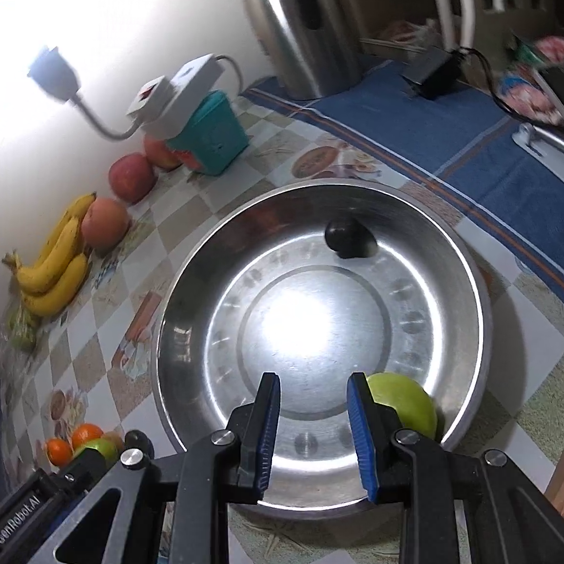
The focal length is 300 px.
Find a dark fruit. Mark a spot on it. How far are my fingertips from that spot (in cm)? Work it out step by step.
Where the fingertips would meet: at (312, 387), depth ≈ 12.9 cm
Dark fruit: at (348, 238), depth ≈ 21.1 cm
Forward = object depth − fingertip depth = 21.1 − 12.9 = 8.2 cm
Right of the fingertips ≈ 2.7 cm
Down from the fingertips ≈ -8.5 cm
Distance = √(forward² + right² + down²) = √(8.2² + 2.7² + (-8.5)²) = 12.1 cm
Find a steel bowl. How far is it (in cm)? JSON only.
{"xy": [175, 311], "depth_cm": 22.5}
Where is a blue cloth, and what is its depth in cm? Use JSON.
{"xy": [531, 175], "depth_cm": 20.1}
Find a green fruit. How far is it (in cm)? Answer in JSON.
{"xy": [404, 404], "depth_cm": 13.7}
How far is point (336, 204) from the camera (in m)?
0.224
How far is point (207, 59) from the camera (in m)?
0.232
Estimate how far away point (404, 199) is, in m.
0.190
